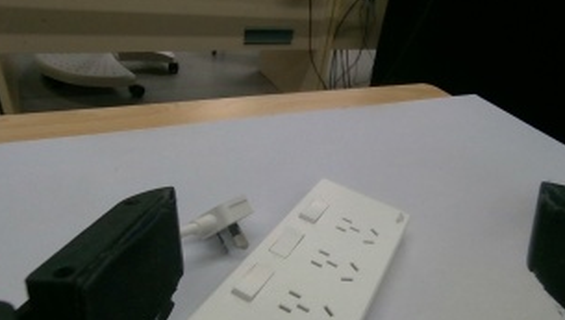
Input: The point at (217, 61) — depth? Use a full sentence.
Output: The distance between the camera and the point at (217, 61) comes out to 2.318 metres.
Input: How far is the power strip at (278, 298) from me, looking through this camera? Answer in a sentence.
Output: The camera sees the power strip at (278, 298) at a depth of 0.243 metres.
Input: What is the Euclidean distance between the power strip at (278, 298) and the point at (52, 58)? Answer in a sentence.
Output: The actual distance between the power strip at (278, 298) and the point at (52, 58) is close to 1.862 metres.
